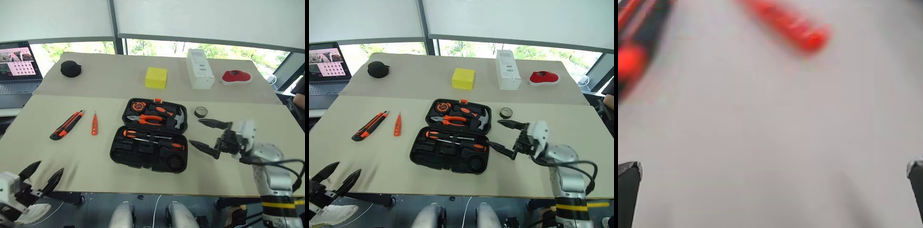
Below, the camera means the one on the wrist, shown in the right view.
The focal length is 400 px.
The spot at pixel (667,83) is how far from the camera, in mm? 212 mm
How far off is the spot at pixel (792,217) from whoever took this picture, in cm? 14.9 cm
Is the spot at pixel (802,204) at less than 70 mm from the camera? no
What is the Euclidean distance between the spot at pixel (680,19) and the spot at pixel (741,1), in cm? 4.7 cm
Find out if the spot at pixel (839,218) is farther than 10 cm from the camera yes
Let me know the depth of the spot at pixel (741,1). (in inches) 11.3 in
